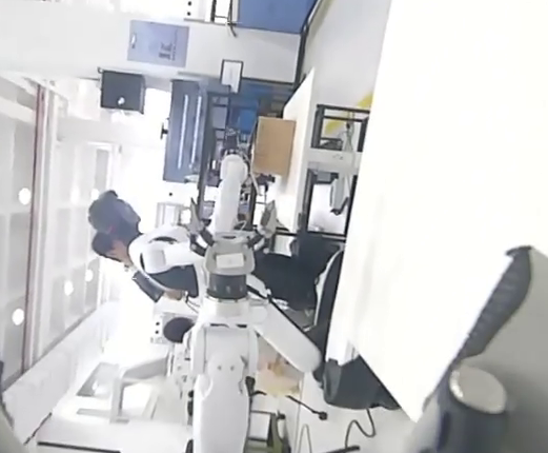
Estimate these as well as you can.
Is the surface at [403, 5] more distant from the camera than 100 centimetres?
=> no
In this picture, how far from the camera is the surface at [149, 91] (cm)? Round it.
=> 559 centimetres
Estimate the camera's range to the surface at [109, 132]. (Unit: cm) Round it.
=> 562 centimetres
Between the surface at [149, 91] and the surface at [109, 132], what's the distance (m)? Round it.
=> 0.68 metres
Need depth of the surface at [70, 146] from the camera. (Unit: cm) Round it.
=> 566 centimetres
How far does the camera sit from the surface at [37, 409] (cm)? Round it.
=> 524 centimetres
